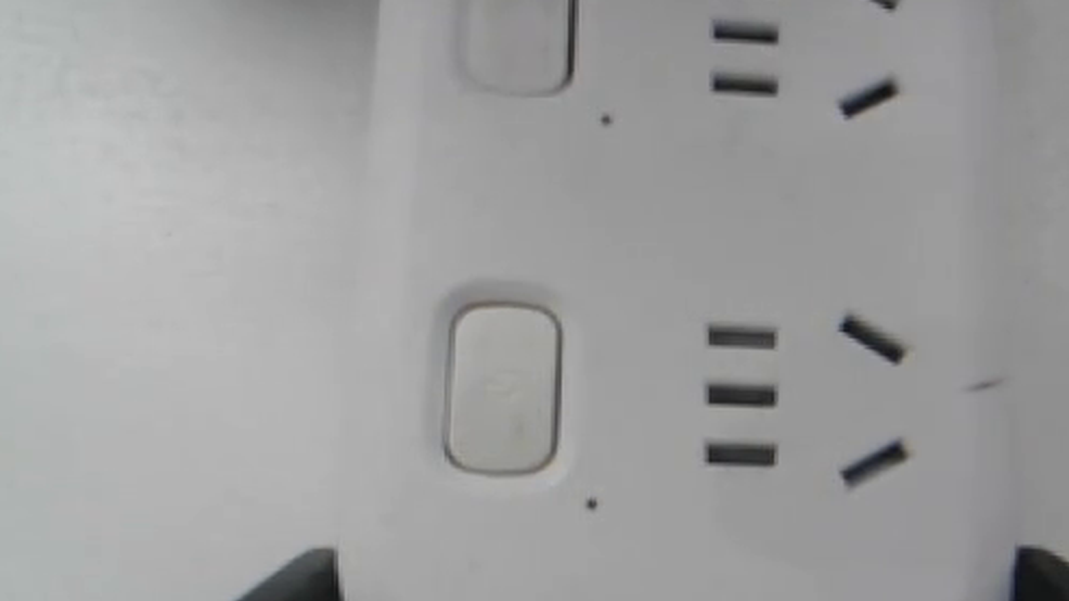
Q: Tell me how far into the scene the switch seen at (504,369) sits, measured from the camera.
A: Looks like 4.3 in.
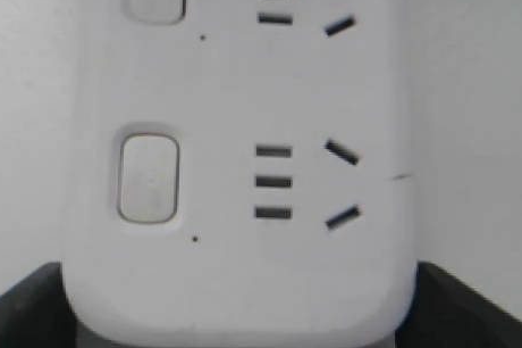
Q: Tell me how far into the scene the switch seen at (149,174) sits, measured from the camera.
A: Looks like 4.3 in.
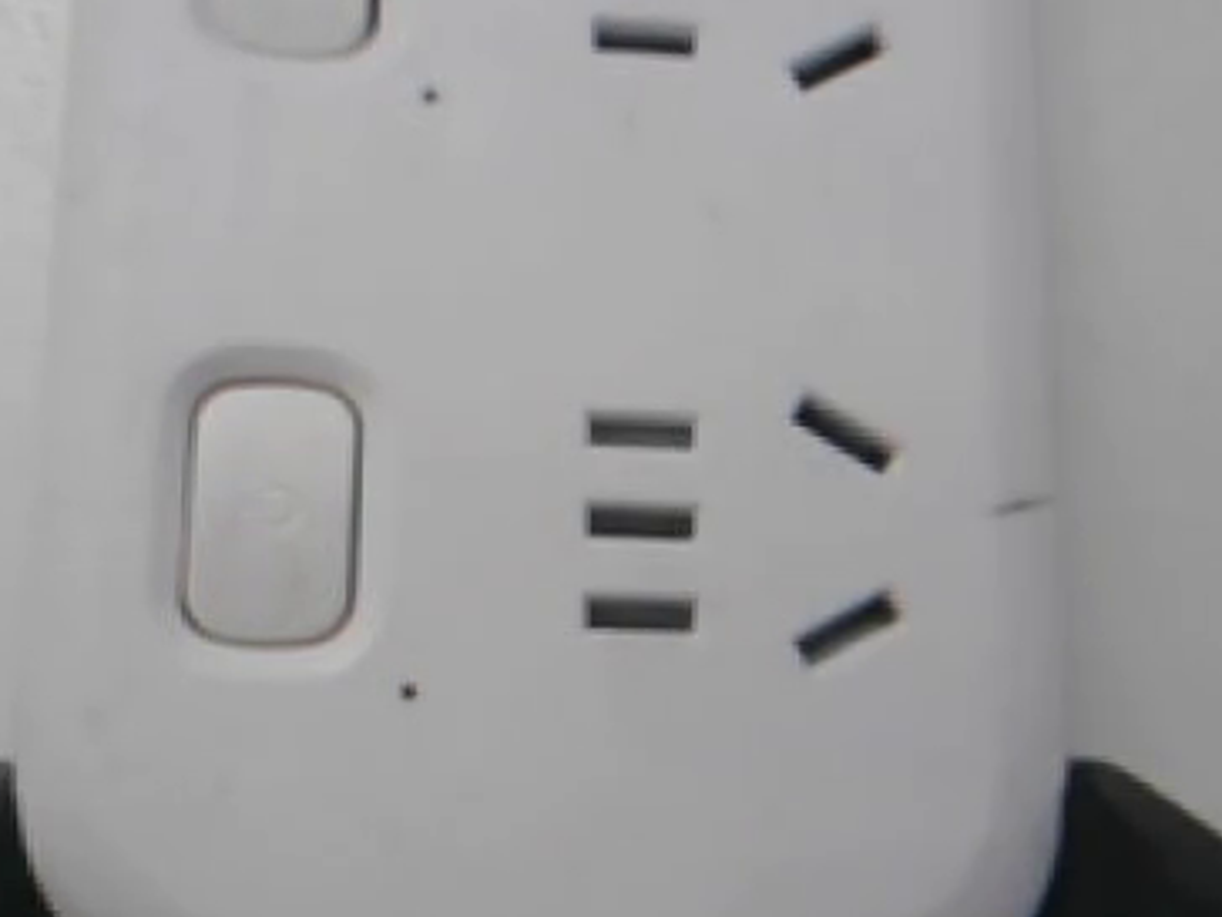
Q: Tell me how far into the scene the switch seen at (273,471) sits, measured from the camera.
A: Looks like 4.3 in.
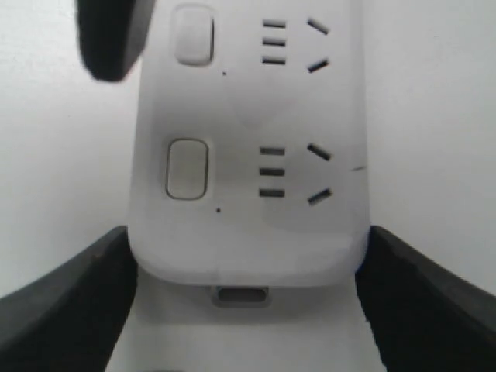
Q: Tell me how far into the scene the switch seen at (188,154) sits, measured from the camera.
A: Looks like 4.3 in.
